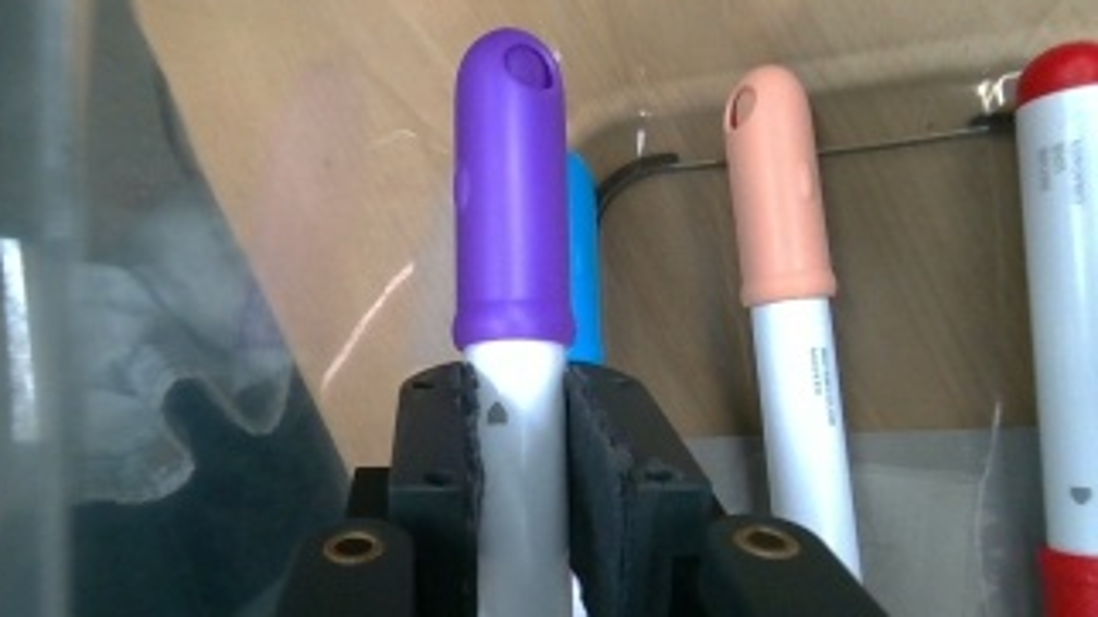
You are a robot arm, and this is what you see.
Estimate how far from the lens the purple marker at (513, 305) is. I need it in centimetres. About 10.4 centimetres.
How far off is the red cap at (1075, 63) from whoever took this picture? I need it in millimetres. About 128 millimetres.
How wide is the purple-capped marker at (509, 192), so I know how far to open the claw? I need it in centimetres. About 1.7 centimetres.
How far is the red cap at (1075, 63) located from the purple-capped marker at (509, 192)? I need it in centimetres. About 10.6 centimetres.
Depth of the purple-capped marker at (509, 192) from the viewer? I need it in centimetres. About 10.7 centimetres.
